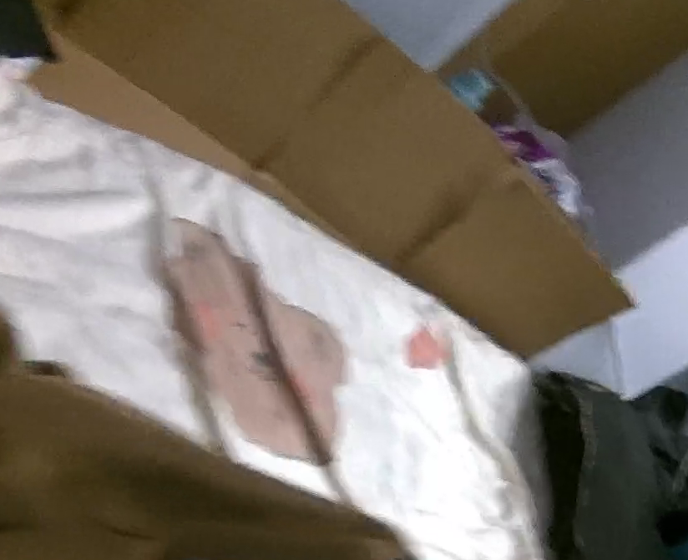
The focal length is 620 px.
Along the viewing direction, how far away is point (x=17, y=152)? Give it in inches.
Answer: Maybe 17.1 in.
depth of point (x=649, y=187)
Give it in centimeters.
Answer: It's roughly 76.8 cm from the lens.
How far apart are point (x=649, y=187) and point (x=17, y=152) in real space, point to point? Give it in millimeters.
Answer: 740 mm or so.
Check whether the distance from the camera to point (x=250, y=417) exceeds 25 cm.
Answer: yes
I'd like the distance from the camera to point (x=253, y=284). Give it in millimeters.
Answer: The depth is 538 mm.
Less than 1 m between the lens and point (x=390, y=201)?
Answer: yes
